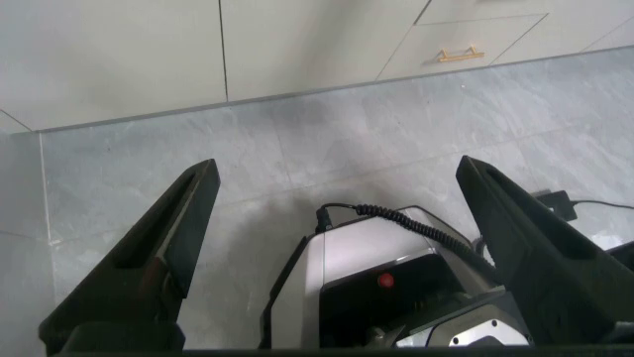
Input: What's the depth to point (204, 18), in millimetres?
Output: Close to 486 millimetres.
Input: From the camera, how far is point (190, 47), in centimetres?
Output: 54 centimetres from the camera.
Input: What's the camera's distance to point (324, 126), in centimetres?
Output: It's roughly 90 centimetres from the lens.
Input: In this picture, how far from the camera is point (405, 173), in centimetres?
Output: Approximately 92 centimetres.
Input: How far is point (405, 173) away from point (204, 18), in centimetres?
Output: About 64 centimetres apart.
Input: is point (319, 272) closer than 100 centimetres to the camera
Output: yes
